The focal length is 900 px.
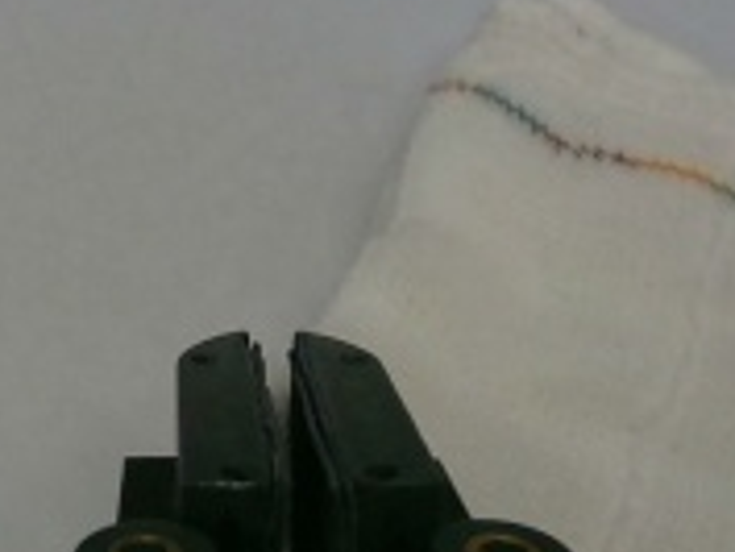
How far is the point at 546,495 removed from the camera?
144mm

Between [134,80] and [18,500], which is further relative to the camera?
[134,80]

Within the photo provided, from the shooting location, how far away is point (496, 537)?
0.246 feet

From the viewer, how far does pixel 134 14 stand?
0.201 m

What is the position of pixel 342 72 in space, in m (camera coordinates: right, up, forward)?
(-0.006, 0.042, 0.194)

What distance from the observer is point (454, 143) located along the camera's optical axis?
0.595 feet

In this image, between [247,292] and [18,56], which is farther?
[18,56]

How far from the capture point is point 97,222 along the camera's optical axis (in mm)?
168

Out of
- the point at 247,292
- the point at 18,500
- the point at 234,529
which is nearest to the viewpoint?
the point at 234,529

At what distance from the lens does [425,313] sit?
0.155 meters

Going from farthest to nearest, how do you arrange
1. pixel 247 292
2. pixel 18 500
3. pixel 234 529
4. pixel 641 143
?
pixel 641 143, pixel 247 292, pixel 18 500, pixel 234 529

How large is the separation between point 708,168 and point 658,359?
44 millimetres

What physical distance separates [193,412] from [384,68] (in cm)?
12.3

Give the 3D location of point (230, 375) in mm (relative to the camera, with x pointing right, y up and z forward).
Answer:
(-15, -11, 95)

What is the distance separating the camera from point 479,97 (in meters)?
0.190

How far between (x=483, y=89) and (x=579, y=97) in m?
0.018

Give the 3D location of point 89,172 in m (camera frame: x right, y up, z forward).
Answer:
(-0.055, 0.021, 0.175)

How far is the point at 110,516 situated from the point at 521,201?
0.093m

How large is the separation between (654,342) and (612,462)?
24 millimetres

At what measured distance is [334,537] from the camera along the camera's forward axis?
0.080 metres

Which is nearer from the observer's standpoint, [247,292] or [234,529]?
[234,529]

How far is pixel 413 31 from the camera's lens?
20.2 centimetres

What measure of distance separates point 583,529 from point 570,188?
0.065 meters
